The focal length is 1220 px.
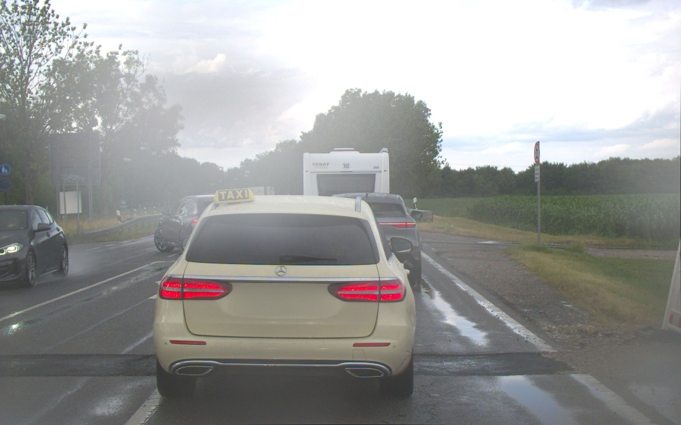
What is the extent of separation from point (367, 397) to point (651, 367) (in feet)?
10.4

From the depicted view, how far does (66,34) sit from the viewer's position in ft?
199

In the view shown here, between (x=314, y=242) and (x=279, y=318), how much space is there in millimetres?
531

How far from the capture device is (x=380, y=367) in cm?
768

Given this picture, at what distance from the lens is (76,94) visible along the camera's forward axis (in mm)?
61324

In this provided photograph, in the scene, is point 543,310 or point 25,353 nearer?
point 25,353

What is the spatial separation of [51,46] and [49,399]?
181 ft

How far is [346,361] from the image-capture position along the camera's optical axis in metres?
7.66

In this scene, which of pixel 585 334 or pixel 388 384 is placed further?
pixel 585 334

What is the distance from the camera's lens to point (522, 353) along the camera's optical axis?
1138 centimetres

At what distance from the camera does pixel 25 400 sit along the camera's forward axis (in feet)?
28.7

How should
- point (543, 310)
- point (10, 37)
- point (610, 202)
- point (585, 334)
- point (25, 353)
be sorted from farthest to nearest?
1. point (10, 37)
2. point (610, 202)
3. point (543, 310)
4. point (585, 334)
5. point (25, 353)

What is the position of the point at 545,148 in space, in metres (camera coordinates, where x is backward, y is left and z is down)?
(-32.39, -5.52, -1.59)

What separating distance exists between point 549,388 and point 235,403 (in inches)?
117

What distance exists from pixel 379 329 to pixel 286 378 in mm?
664

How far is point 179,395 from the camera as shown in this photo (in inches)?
316

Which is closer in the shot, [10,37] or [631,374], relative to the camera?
[631,374]

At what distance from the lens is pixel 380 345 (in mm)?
7712

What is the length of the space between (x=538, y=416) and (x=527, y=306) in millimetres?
8957

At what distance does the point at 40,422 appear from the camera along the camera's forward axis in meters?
8.14

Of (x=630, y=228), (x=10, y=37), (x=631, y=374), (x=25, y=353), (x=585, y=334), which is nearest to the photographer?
(x=631, y=374)

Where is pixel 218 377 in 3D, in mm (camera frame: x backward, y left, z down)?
(-7685, 759, 1066)

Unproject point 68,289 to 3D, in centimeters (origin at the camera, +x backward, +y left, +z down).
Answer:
(-1984, 440, 132)
